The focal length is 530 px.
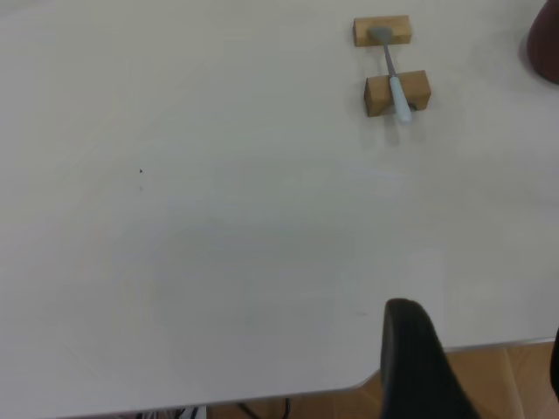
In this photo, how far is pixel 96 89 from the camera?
58.5cm

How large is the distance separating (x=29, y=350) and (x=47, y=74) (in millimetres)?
304

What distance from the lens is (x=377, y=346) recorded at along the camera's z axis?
0.10m

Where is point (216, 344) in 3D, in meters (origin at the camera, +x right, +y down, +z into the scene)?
(-0.060, 0.112, 0.468)

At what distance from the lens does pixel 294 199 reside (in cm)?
52.3

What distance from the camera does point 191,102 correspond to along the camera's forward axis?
575mm

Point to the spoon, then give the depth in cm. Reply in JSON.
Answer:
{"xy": [395, 78], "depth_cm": 53.8}

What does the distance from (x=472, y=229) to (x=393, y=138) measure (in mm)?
121

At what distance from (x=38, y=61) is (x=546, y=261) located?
0.57 meters

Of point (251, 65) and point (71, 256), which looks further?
point (251, 65)

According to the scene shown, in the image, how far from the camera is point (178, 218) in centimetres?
51.9

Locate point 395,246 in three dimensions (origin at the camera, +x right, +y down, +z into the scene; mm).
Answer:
(102, 29, 500)

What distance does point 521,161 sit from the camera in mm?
533

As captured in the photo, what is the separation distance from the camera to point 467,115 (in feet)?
1.83

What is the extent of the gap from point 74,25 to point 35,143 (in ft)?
0.53

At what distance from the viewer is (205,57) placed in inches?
23.62

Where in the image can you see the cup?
(548,44)
